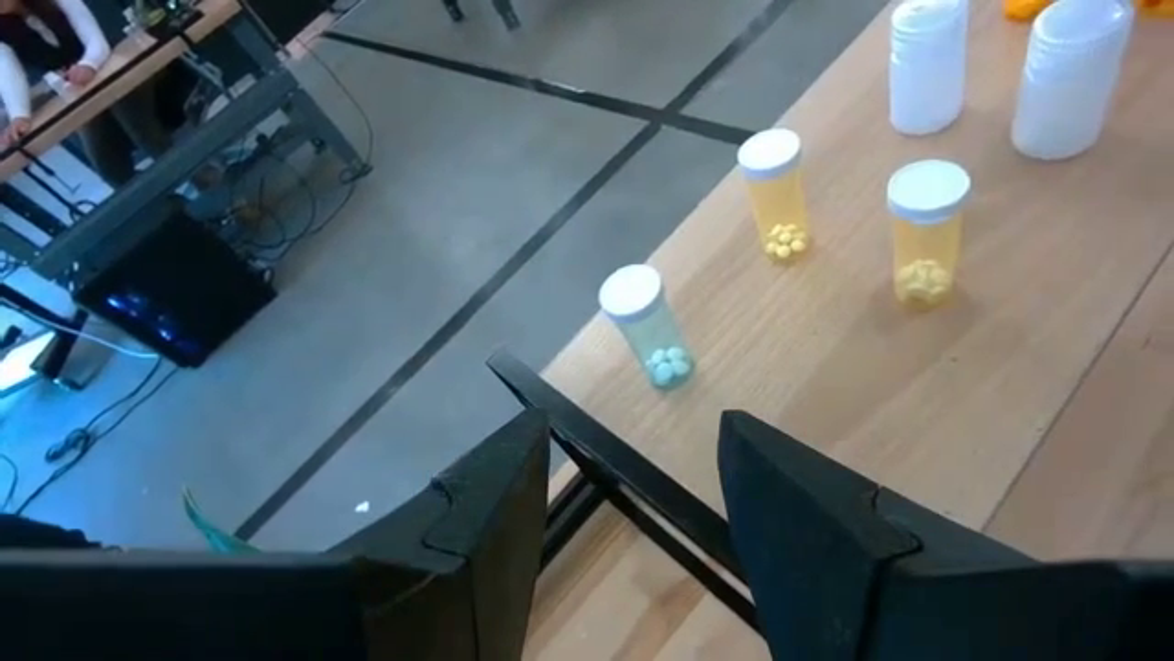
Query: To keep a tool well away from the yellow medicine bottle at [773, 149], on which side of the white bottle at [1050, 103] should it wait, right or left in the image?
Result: right
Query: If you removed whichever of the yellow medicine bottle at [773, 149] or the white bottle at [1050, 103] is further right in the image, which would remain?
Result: the yellow medicine bottle
